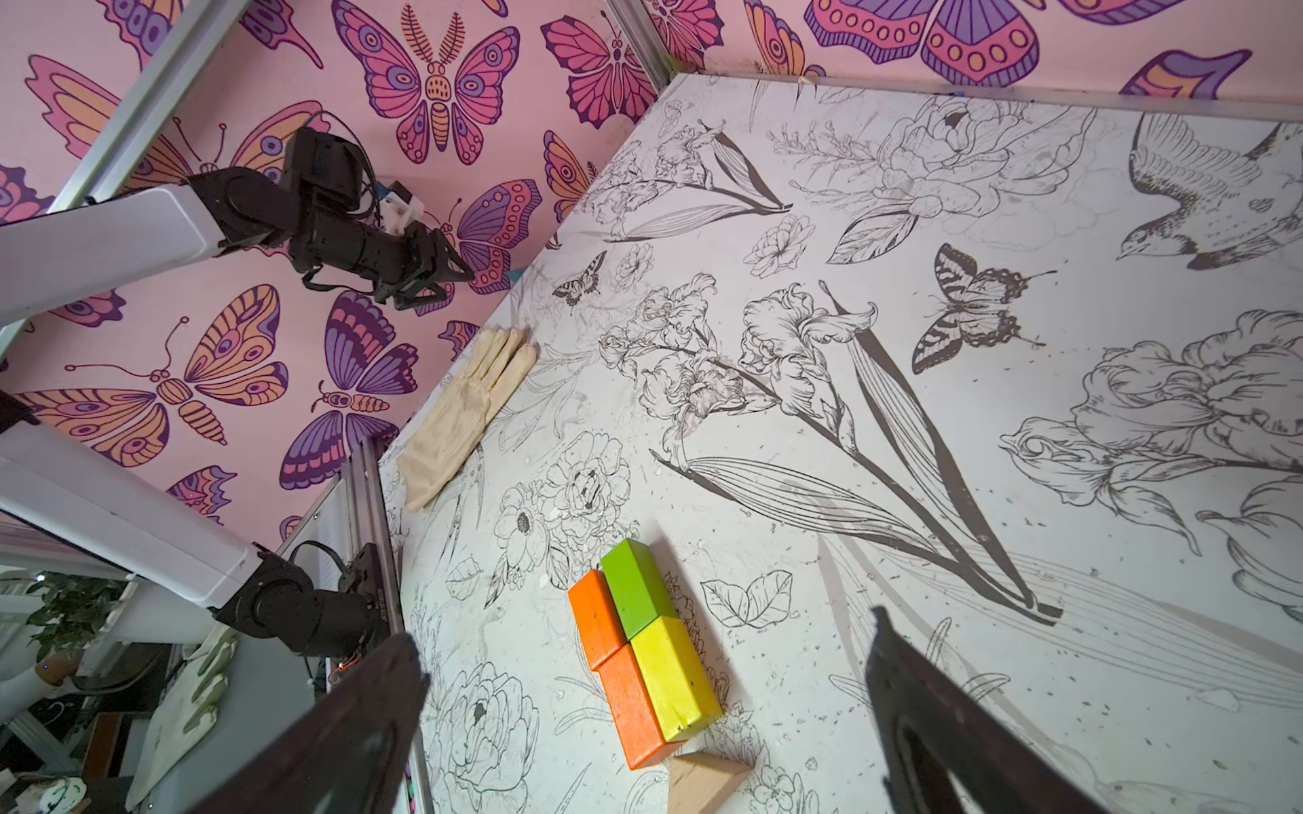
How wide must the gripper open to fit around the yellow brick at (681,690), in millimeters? 38 mm
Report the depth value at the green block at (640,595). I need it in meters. 0.324 m
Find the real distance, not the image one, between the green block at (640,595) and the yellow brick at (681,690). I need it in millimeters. 62 mm
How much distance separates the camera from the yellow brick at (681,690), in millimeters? 282 mm
